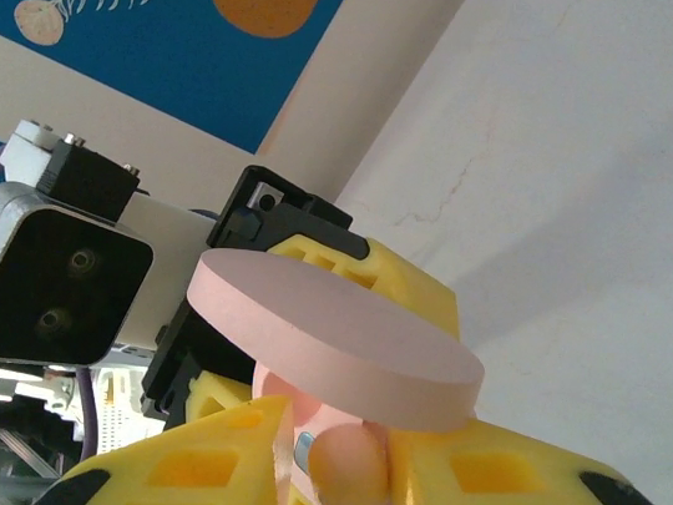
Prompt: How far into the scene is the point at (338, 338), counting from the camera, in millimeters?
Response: Somewhere near 72mm.

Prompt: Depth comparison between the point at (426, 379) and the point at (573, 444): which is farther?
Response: The point at (573, 444), it's more distant.

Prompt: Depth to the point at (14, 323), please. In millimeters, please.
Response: Estimated at 121mm.

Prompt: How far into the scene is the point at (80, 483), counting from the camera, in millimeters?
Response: Maybe 61mm.

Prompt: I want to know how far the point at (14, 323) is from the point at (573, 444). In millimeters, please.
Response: Close to 398mm.

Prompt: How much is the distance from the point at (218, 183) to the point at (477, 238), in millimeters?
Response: Approximately 401mm.

